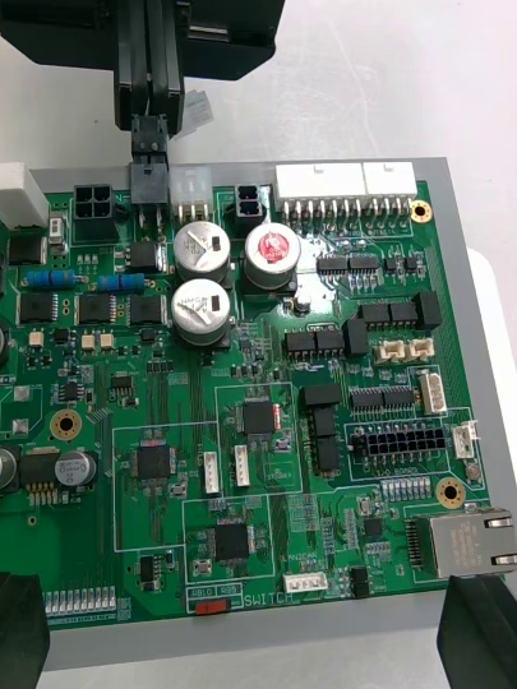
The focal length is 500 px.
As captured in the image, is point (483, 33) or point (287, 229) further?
point (483, 33)

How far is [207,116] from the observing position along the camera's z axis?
0.701 feet

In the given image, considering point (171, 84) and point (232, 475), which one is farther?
point (171, 84)

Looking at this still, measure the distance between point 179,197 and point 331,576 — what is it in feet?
0.426

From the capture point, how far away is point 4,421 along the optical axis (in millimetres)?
150

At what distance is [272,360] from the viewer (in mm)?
163

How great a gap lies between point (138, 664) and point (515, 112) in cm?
47.6

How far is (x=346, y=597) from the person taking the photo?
14.6 centimetres

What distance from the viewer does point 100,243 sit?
17.1cm

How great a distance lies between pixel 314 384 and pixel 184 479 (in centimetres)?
5.0

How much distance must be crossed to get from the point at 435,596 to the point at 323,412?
0.209 feet

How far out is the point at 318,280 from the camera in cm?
17.4

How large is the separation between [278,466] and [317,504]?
0.016 meters

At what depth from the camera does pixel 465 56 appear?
0.418 meters

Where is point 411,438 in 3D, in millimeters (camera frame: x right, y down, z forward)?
(46, 28, 152)

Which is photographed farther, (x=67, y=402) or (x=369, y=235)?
(x=369, y=235)

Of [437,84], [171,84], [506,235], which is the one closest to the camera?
[171,84]

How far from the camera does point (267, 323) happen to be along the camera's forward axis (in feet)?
0.548

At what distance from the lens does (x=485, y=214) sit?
14.78 inches

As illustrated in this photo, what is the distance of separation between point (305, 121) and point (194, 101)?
0.196 metres

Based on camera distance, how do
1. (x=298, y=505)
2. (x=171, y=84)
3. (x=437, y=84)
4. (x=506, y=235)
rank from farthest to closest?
(x=437, y=84) → (x=506, y=235) → (x=171, y=84) → (x=298, y=505)

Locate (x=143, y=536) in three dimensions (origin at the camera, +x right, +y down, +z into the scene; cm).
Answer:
(-3.4, 5.6, 14.5)

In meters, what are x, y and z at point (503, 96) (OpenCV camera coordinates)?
(0.200, -0.203, 0.411)
